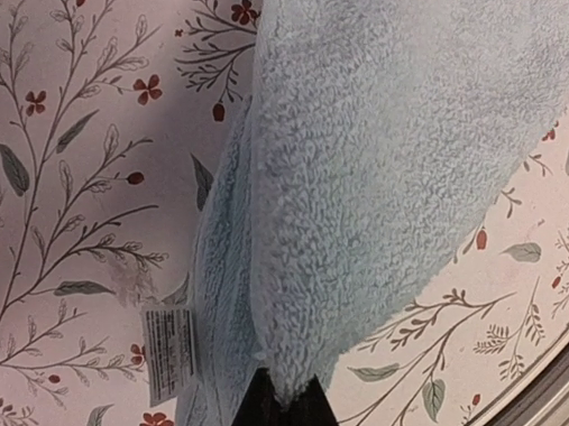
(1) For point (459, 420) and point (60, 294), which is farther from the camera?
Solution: point (459, 420)
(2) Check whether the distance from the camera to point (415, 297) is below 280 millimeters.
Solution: yes
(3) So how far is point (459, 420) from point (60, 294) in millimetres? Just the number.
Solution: 245
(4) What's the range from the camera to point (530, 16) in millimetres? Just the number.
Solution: 163
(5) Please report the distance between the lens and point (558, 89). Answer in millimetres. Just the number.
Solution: 168
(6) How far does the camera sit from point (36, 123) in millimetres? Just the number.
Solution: 161
